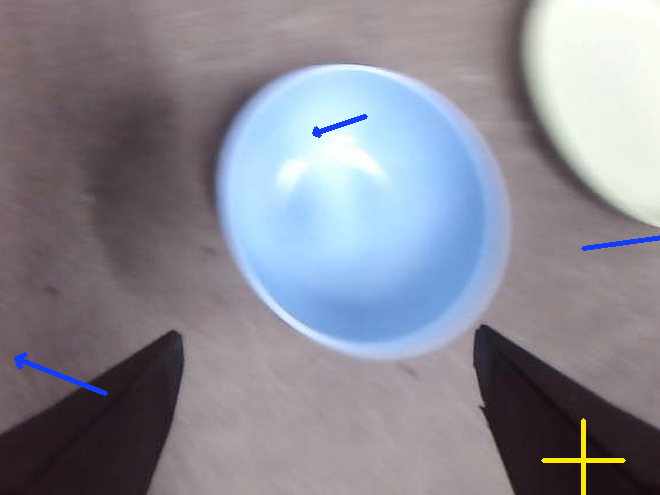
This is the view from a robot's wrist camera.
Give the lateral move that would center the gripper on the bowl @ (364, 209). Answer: right by 1.8 centimetres
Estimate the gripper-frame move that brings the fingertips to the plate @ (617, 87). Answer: right by 19.9 centimetres, up by 2.6 centimetres and forward by 27.3 centimetres
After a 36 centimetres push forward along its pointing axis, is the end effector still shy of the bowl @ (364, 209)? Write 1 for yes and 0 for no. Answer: 0
